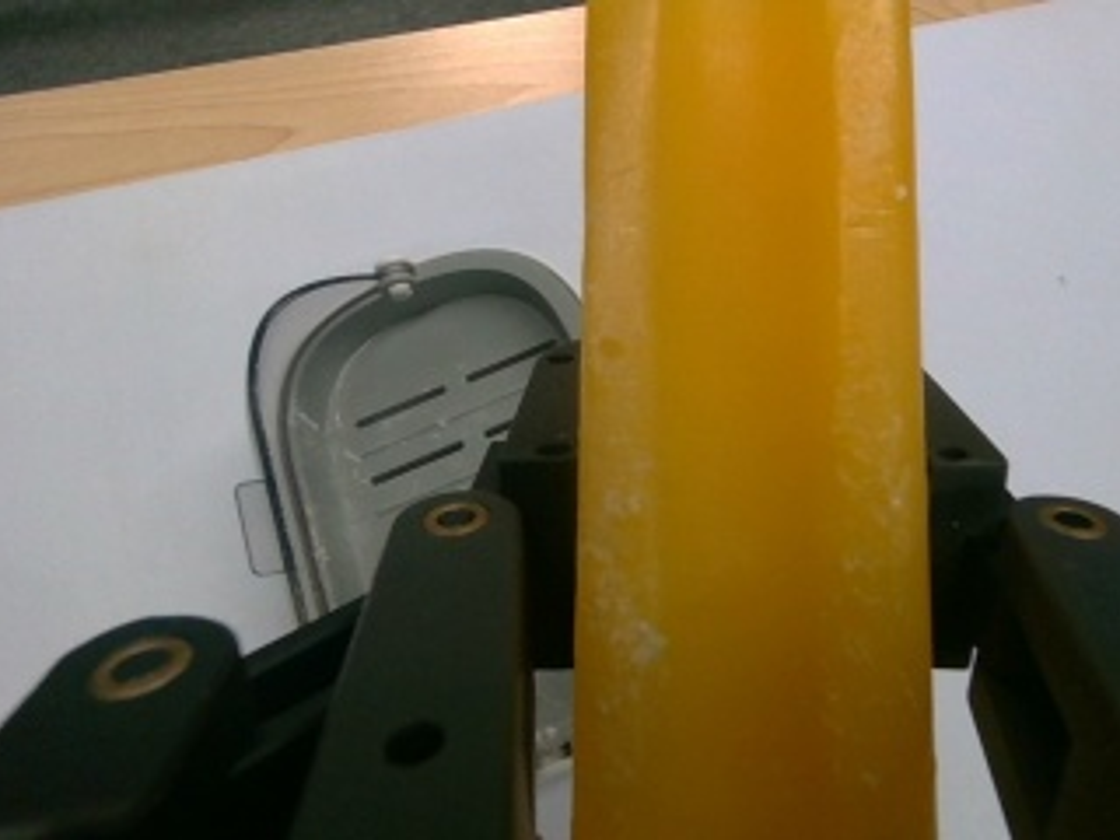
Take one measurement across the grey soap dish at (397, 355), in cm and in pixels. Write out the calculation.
Real size ≈ 8.5 cm
Edge pixels: (271, 496), (514, 253)
Apparent size = √((514 - 271)² + (496 - 253)²) = 344 px
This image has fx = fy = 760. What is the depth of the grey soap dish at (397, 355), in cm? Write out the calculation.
Distance from the camera = focal length · real size / apparent size = 760 · 8.5 / 344 = 18.8 cm
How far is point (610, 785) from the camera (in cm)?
7.1
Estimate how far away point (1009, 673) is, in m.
0.08
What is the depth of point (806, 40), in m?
0.07
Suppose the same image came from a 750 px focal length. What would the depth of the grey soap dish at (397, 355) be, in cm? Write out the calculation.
Distance from the camera = focal length · real size / apparent size = 750 · 8.5 / 344 = 18.5 cm
